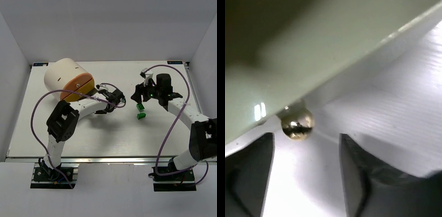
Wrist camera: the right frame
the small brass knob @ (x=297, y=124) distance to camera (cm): 14.0
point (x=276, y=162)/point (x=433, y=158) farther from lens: point (x=276, y=162)
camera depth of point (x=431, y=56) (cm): 15.7
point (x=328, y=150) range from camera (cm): 20.0
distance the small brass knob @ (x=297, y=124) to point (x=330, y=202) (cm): 10.9
